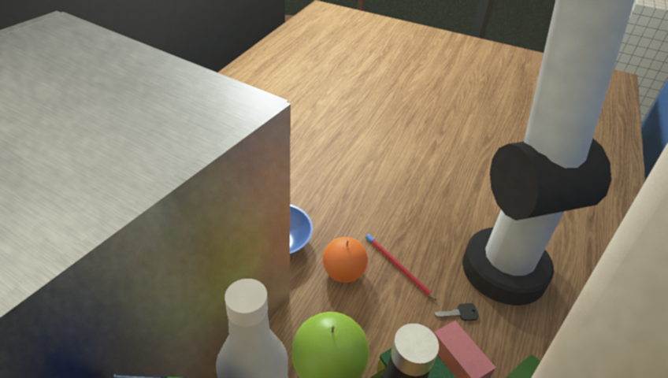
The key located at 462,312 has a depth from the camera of 0.625 m.
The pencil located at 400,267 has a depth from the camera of 0.670 m.
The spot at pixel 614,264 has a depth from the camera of 0.203 m.
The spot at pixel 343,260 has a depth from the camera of 0.618 m.
